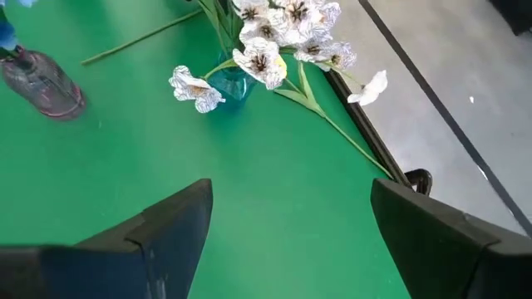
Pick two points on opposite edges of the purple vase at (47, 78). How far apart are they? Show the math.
Actual span ~ 5.9 cm
Endpoints: (30, 101), (58, 66)
Span in the image = sqrt((58 - 30)**2 + (101 - 66)**2) = 45 px
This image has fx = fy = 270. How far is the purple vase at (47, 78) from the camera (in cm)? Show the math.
Depth = focal length * actual span / span in the image = 270 * 5.9 / 45 = 35.4 cm
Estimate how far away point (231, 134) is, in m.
0.471
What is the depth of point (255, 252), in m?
0.417
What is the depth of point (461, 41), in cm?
203.3
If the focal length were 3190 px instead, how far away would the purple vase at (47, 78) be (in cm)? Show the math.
Depth = focal length * actual span / span in the image = 3190 * 5.9 / 45 = 418.2 cm
